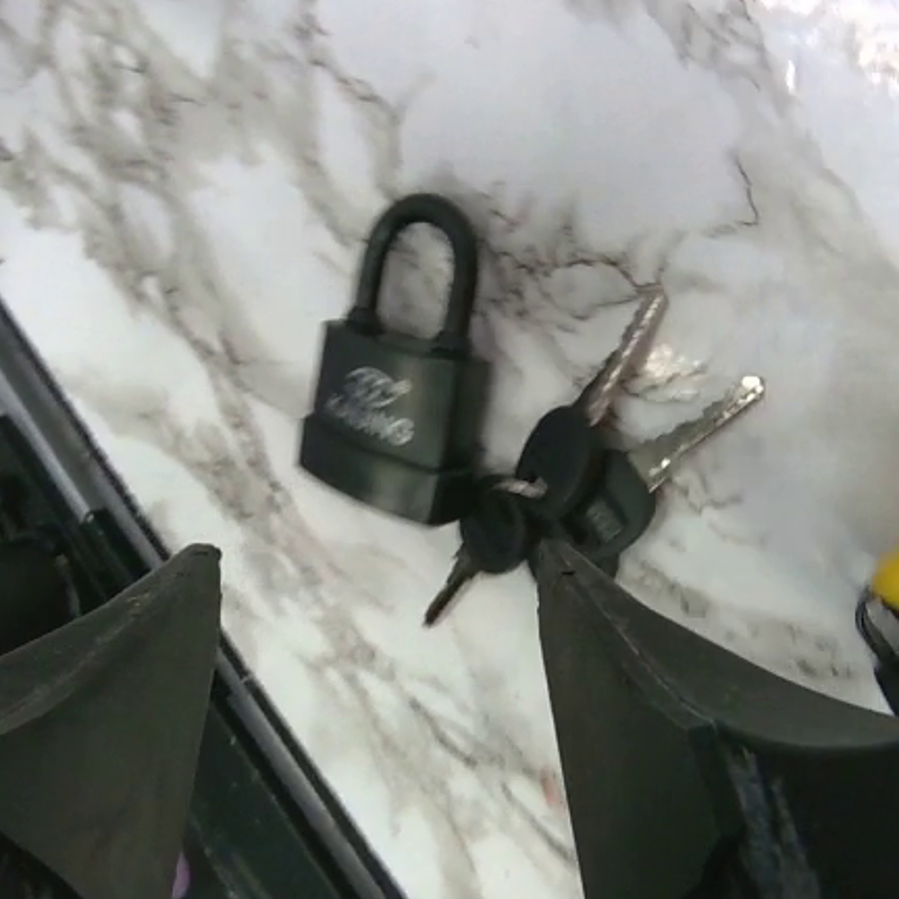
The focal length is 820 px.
Query: hand lined up w/ the black padlock at column 398, row 398 to within 2 inches?
1. No 2. Yes
Result: 2.
Query: Give me the side offset to the key at column 496, row 529, measured from the fingertips.
1. 1.2 inches right 2. 1.2 inches left
Result: 1.
Query: Give the along-axis distance from the fingertip plane to the key at column 496, row 529.
1. 4.5 inches 2. 2.1 inches
Result: 2.
Query: Determine if the end effector, advanced 2 inches along its pointing direction, would still be short of the black padlock at column 398, row 398.
1. Yes 2. No
Result: 1.
